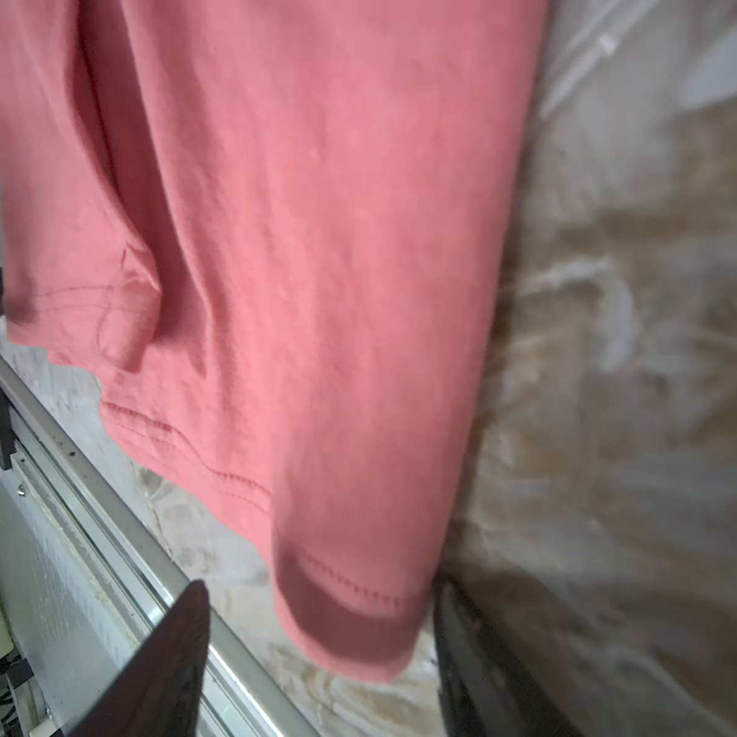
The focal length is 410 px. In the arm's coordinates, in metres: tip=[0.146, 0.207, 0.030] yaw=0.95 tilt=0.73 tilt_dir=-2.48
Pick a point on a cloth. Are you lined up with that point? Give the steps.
Cloth: pixel (255, 162)
Going straight down, the gripper lands at: (319, 599)
Error right in the image: about -0.020 m
Error up in the image: about 0.089 m
Image right, in the arm's axes = (cos(yaw), sin(yaw)) = (cos(0.95), sin(0.95)) = (0.582, 0.813)
Image up, in the arm's axes = (-sin(yaw), cos(yaw)) = (-0.813, 0.582)
Move = error right * image right + error up * image up = -0.020 * (0.582, 0.813) + 0.089 * (-0.813, 0.582) = (-0.084, 0.036) m
New position = tip + move = (0.146, 0.207) + (-0.084, 0.036) = (0.062, 0.243) m
Distance to move = sqrt((-0.084)^2 + 0.036^2) = 0.091 m
Lined up (within 0.02 m)? 0.091 >= 0.02, so no
